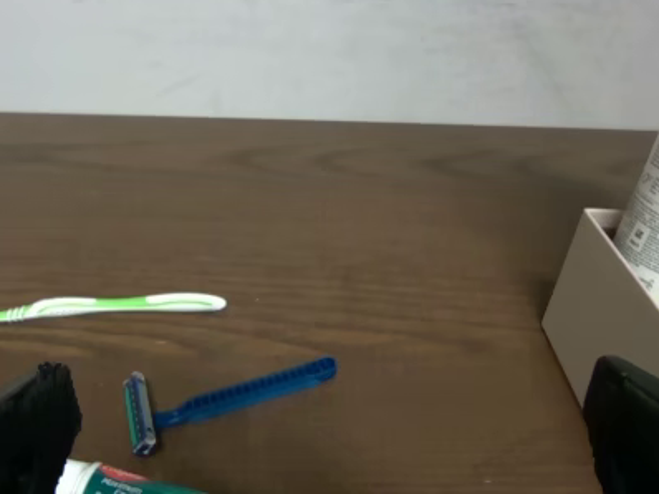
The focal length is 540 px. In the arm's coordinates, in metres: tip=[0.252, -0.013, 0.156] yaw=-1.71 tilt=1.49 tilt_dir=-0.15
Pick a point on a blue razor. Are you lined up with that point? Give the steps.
Blue razor: at (221, 401)
Spot straight below the gripper: below the picture
Offset right in the picture ~ -0.039 m
Offset up in the picture ~ 0.125 m
Picture right, in the arm's axes = (cos(yaw), sin(yaw)) = (cos(-1.71), sin(-1.71)) = (-0.139, -0.990)
Picture up, in the arm's axes = (-sin(yaw), cos(yaw)) = (0.990, -0.139)
Move = offset right * picture right + offset up * picture up = -0.039 * (-0.139, -0.990) + 0.125 * (0.990, -0.139) = (0.129, 0.021) m
Target = tip + move = (0.252, -0.013) + (0.129, 0.021) = (0.381, 0.008) m
Length of the move = sqrt(0.129**2 + 0.021**2) = 0.131 m
Lined up (within 0.02 m)? 0.131 >= 0.02, so no
